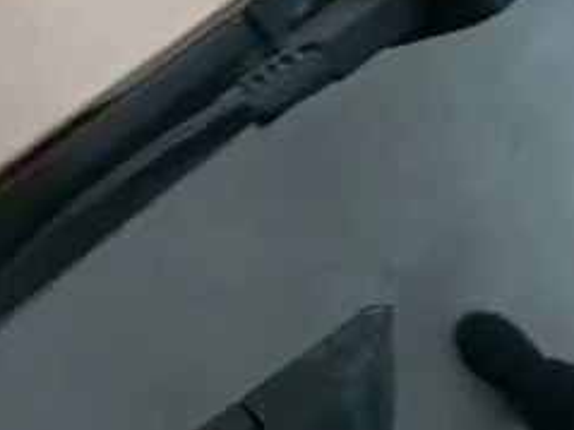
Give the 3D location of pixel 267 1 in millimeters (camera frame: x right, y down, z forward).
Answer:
(-3, -46, 171)

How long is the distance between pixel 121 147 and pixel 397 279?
0.994 metres

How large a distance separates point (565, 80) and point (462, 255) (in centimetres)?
34.3

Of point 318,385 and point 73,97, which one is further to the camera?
point 73,97

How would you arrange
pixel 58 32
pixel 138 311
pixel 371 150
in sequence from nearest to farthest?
pixel 58 32 < pixel 138 311 < pixel 371 150

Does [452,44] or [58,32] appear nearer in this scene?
[58,32]

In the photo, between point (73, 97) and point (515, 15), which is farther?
point (515, 15)

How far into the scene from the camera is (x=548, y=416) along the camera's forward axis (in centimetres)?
113.6

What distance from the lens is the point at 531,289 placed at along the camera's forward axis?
1214mm

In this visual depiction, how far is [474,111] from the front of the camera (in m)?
1.161

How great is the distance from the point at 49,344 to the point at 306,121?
1.374ft

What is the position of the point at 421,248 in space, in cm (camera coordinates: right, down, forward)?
(20.1, 5.0, 114.4)

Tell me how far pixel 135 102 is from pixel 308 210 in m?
0.922

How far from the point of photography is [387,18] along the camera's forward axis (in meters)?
0.138

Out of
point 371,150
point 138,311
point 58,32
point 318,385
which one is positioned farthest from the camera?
point 371,150

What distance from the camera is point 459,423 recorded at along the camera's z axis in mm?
1179

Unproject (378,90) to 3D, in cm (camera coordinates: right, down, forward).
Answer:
(13.3, -17.8, 111.0)

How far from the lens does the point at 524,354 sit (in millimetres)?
1171

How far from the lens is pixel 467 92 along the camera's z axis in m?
1.157

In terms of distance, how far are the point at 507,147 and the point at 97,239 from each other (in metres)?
1.102

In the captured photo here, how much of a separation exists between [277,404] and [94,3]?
0.110 m

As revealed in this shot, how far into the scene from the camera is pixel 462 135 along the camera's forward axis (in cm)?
115.7

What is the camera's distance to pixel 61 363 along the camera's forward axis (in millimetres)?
998
